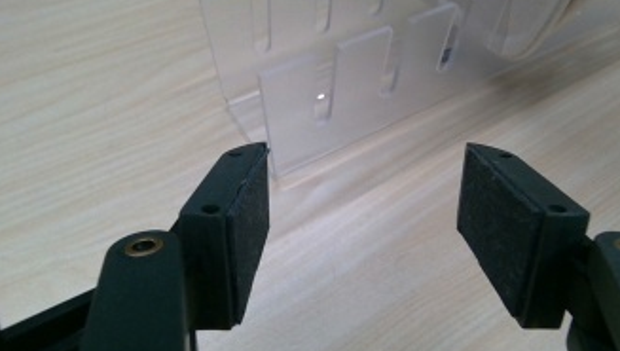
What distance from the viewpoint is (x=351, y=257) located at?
18.8cm

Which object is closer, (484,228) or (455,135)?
(484,228)

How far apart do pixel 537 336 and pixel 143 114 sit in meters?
0.233

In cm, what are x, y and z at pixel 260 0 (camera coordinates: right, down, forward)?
(-2.5, -8.9, 21.3)

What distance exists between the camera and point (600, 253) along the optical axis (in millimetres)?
67

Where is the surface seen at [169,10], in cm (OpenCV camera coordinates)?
(-10.3, -12.3, 31.3)

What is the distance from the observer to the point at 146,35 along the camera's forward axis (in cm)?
29.5

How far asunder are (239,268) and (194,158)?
0.154m

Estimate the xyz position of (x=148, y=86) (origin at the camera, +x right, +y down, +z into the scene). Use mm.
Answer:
(-99, -55, 262)

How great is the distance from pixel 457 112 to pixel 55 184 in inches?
8.79

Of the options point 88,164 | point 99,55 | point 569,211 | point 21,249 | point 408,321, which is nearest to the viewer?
point 569,211

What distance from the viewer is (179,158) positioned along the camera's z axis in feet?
0.744

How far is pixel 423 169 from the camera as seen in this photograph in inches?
8.53

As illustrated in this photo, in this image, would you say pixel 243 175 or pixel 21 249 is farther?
pixel 21 249

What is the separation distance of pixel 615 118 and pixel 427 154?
122 millimetres

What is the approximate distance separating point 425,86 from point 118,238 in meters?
0.175

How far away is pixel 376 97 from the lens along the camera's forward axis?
20.9 cm

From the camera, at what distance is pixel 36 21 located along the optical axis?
30.8 centimetres

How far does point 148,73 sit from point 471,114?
20.4 cm

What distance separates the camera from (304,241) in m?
0.194

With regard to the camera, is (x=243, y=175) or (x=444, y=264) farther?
(x=444, y=264)

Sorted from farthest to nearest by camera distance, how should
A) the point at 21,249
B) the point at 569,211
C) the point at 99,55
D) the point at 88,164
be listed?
the point at 99,55 > the point at 88,164 > the point at 21,249 > the point at 569,211

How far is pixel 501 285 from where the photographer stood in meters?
0.088
